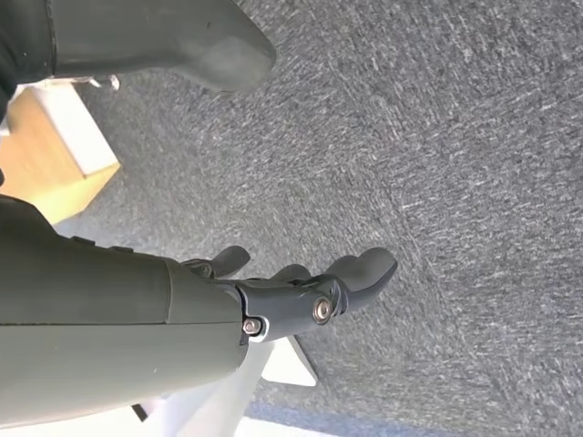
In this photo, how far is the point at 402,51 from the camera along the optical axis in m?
0.635

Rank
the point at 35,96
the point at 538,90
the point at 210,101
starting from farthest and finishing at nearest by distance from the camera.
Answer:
1. the point at 35,96
2. the point at 210,101
3. the point at 538,90

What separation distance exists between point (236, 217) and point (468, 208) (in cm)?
61.6

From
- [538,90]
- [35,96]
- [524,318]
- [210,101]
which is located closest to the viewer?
[538,90]

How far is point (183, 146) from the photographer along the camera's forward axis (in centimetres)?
109.6

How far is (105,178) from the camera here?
1.426 m

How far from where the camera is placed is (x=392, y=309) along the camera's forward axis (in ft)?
2.900

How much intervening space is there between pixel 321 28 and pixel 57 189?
96.3 cm

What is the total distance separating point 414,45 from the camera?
62.0 cm

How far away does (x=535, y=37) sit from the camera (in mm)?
527

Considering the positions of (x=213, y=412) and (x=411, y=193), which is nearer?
(x=411, y=193)

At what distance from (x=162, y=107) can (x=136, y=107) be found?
0.131 m

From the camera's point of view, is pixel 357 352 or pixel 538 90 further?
pixel 357 352

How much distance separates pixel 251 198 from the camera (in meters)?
1.013

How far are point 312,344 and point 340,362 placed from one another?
0.093 m

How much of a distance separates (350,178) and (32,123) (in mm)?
1024

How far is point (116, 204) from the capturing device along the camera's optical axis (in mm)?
1522

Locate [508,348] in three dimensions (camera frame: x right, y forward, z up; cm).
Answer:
(41.3, 74.5, -24.7)

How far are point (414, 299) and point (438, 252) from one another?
13.6 cm

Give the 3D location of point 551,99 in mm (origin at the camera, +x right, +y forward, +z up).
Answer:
(359, 546, 164)

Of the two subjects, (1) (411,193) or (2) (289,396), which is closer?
(1) (411,193)

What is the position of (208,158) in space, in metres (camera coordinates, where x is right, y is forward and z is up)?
(-0.224, 1.053, 0.160)

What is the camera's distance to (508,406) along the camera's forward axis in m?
0.797
